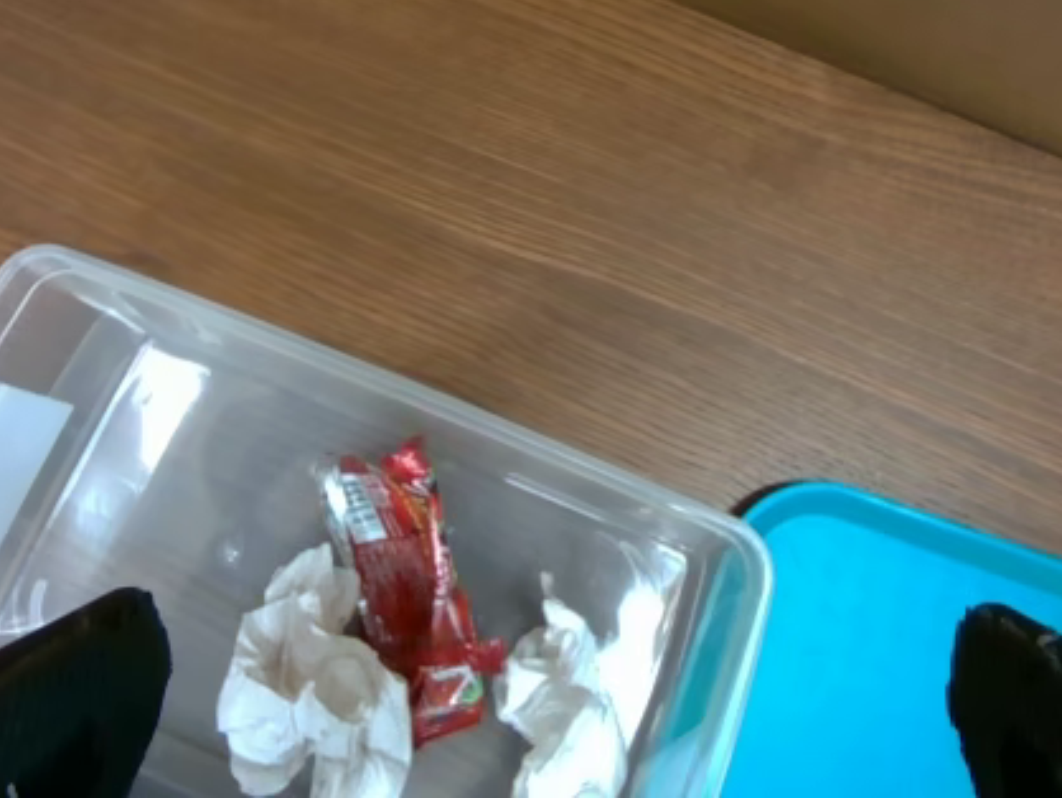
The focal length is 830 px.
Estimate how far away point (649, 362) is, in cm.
41.8
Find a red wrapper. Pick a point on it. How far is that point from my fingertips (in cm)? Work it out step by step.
Where the fingertips would meet: pixel (553, 635), depth ≈ 9.5 cm
Red wrapper: pixel (387, 522), depth ≈ 36.0 cm
Forward = object depth - fingertip depth = 36.0 - 9.5 = 26.5 cm
Right of the fingertips ≈ -7.5 cm
Down from the fingertips ≈ 4.4 cm
Total distance = √(forward² + right² + down²) = √(26.5² + (-7.5)² + 4.4²) = 27.9 cm
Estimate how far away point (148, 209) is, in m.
0.437
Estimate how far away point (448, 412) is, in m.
0.313
